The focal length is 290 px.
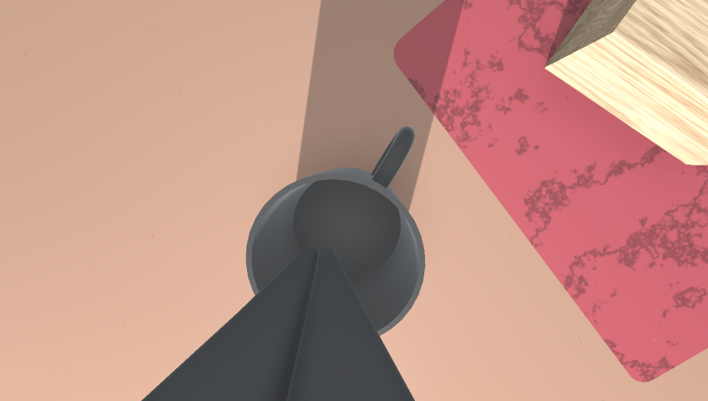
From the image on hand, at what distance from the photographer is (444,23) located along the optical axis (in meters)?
0.21

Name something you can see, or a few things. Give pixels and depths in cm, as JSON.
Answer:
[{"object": "mug", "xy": [347, 231], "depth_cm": 22.8}, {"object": "block", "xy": [644, 68], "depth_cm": 15.7}]

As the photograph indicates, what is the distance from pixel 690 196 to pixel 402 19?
9.96 inches

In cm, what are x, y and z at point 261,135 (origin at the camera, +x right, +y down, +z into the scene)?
(-7.2, -5.1, 22.4)

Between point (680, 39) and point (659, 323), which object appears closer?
point (680, 39)

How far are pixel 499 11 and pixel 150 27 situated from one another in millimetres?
258

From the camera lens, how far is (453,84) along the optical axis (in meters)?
0.21

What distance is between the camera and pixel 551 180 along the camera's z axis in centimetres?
21.8

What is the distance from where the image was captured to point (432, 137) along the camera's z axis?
0.22 m

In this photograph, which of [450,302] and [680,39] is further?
[450,302]

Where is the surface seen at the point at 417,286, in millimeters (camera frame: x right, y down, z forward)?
(32, 43, 145)

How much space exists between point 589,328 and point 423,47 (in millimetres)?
260

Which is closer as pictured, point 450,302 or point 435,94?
point 435,94

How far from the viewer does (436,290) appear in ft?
0.77

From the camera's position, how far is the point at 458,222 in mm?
226

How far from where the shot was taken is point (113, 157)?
0.23 m

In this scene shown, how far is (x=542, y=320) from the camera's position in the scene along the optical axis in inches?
9.24

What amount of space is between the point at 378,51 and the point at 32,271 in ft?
1.15
